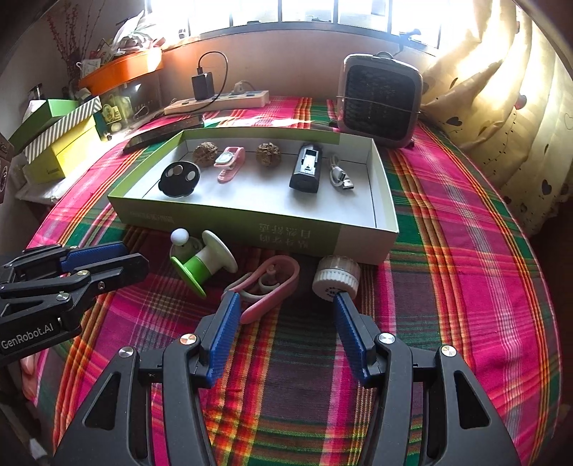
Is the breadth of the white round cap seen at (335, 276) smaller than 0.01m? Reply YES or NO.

NO

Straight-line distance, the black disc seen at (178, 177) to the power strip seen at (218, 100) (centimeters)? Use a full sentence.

In the real scene, the black disc seen at (178, 177) and the power strip seen at (218, 100) are separated by 31.8cm, point to point.

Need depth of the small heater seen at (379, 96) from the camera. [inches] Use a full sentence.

The distance from the camera to the small heater seen at (379, 96) is 8.9in.

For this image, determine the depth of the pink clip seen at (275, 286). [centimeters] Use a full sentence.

The z-distance from the camera to the pink clip seen at (275, 286) is 12.9cm.

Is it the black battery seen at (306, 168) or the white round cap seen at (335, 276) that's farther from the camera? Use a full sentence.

Of the black battery seen at (306, 168) and the white round cap seen at (335, 276), the camera is farther from the black battery.

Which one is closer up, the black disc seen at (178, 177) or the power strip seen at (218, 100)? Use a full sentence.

In this photo, of the black disc seen at (178, 177) and the power strip seen at (218, 100), the one closer to the camera is the black disc.

